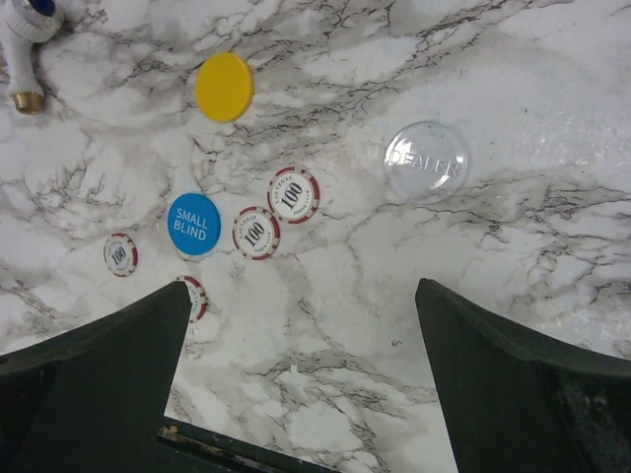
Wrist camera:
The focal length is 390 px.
pointing line of jaws within 40 mm of the yellow disc at (224, 86)
Write 1 for yes and 0 for no.
0
Give the lateral move that would center the gripper on the blue disc at (193, 222). Answer in millimetres.
92 mm to the left
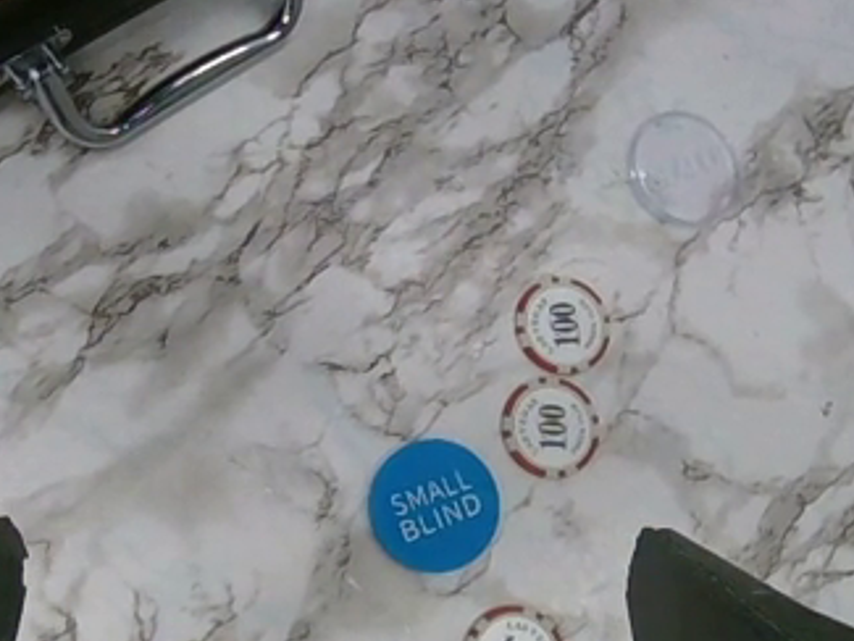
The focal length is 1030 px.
Give the lateral move that would center the gripper on the blue disc at (432, 505). Answer in millimetres.
31 mm to the right
